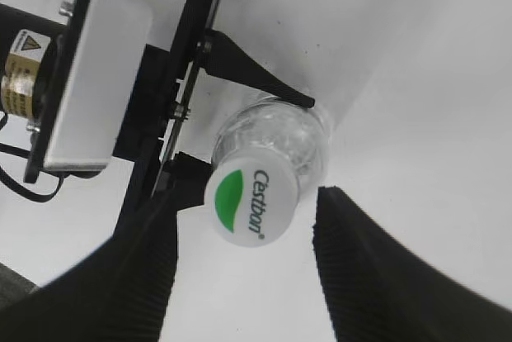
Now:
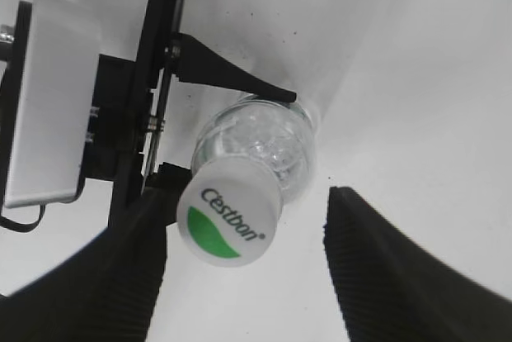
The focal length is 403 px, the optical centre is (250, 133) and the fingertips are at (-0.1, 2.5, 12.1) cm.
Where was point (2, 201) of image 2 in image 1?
[42, 162]
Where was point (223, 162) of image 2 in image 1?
[249, 150]
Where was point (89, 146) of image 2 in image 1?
[124, 123]
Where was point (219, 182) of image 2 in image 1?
[250, 165]
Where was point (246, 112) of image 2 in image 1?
[266, 111]
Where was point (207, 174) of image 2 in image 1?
[235, 159]
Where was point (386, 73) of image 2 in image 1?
[400, 91]
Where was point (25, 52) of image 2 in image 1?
[81, 28]
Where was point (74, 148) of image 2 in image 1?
[114, 121]
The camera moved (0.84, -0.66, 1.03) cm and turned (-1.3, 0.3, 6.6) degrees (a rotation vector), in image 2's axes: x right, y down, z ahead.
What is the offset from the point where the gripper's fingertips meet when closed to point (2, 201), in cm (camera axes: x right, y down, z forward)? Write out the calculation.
In image 1: (42, 162)
Lens distortion: small
With the camera's turn undone = (42, 162) rotated by (1.3, -0.3, -6.6) degrees = (44, 177)
Shift in x = 44 - 2 = 42 px
Pixels from centre = 44 - 250 = -206 px
Depth = (focal length * move right - pixels from centre * move ahead) / shift = (403 * 0.84 - (-206) * 1.03) / 42 = (338.52 - (-212.18)) / 42 = 550.7 / 42 = 13.1 cm
Right of the camera = (x - centre x) * depth / focal length = (2 - 250) * 13.1 / 403 = -8.1 cm
Down from the camera = (y - centre y) * depth / focal length = (201 - 133) * 13.1 / 403 = 2.2 cm
Offset = (right, down, depth) - fingertips = (-8.1, 2.2, 13.1) - (-0.1, 2.5, 12.1) = (-8.0, -0.3, 1.0) cm
Between the fingers? no
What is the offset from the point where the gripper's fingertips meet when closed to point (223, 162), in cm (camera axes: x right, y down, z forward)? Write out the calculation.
In image 1: (249, 150)
Lens distortion: small
With the camera's turn undone = (249, 150) rotated by (1.3, -0.3, -6.6) degrees = (248, 141)
Shift in x = 248 - 223 = 25 px
Pixels from centre = 248 - 250 = -2 px
Depth = (focal length * move right - pixels from centre * move ahead) / shift = (403 * 0.84 - (-2) * 1.03) / 25 = (338.52 - (-2.06)) / 25 = 340.58 / 25 = 13.6 cm
Right of the camera = (x - centre x) * depth / focal length = (223 - 250) * 13.6 / 403 = -0.9 cm
Down from the camera = (y - centre y) * depth / focal length = (162 - 133) * 13.6 / 403 = 1.0 cm
Offset = (right, down, depth) - fingertips = (-0.9, 1.0, 13.6) - (-0.1, 2.5, 12.1) = (-0.8, -1.5, 1.5) cm
Between the fingers? no
